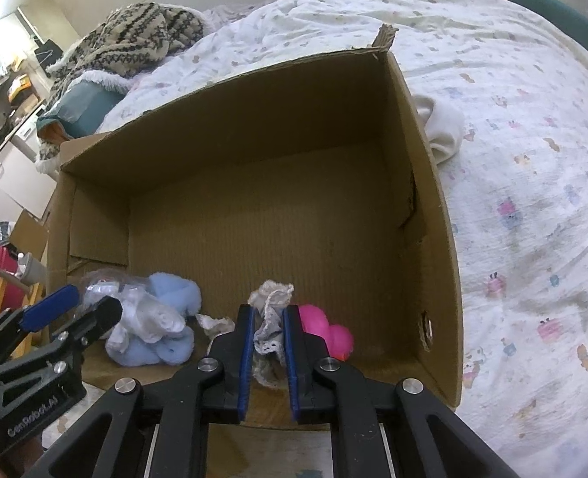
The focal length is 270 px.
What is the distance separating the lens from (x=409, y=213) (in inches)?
6.16

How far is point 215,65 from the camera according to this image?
22.74 inches

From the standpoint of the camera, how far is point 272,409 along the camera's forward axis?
0.370ft

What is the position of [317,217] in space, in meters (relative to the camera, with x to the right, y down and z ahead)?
(0.019, -0.017, 0.212)

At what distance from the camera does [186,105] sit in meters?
0.15

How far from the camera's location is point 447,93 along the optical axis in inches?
10.92

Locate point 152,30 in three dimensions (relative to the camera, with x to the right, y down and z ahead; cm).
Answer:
(-42.3, -66.6, 56.3)

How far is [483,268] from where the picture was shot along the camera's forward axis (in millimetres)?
181

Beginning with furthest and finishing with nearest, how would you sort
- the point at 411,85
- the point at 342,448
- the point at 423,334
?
the point at 411,85 → the point at 423,334 → the point at 342,448

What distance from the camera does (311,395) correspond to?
69 millimetres

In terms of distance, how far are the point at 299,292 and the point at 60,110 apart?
0.57m

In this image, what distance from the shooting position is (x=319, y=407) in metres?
0.07

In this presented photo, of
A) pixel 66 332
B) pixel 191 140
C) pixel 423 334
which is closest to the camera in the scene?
pixel 66 332

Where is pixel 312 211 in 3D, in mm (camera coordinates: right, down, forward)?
(15, -22, 214)

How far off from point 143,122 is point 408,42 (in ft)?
1.83

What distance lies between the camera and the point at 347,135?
0.657 feet

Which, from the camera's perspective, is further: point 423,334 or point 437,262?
point 423,334

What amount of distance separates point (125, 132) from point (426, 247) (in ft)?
0.69

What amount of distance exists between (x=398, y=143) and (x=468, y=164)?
133mm

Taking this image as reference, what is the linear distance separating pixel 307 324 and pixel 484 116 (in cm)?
31.7

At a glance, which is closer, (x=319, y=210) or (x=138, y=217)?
(x=319, y=210)

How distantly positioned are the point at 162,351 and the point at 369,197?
204 millimetres

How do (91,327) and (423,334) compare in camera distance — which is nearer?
(91,327)
